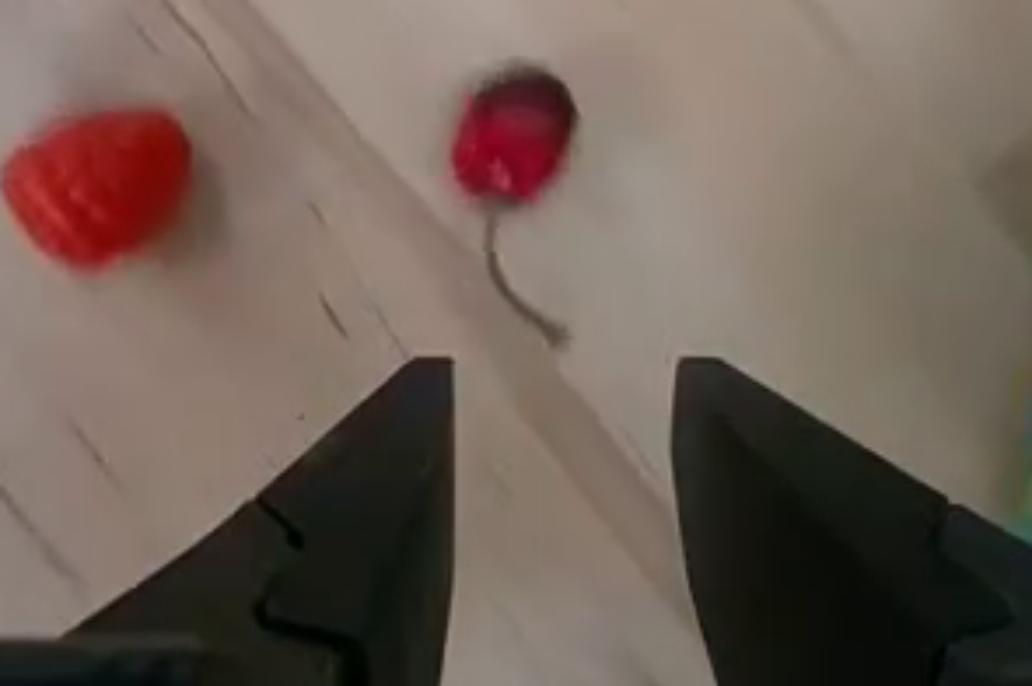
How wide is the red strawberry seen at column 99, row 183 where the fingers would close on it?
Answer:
1 inch
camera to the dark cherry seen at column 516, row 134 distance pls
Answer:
7 inches
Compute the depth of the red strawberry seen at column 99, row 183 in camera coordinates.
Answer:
6 inches
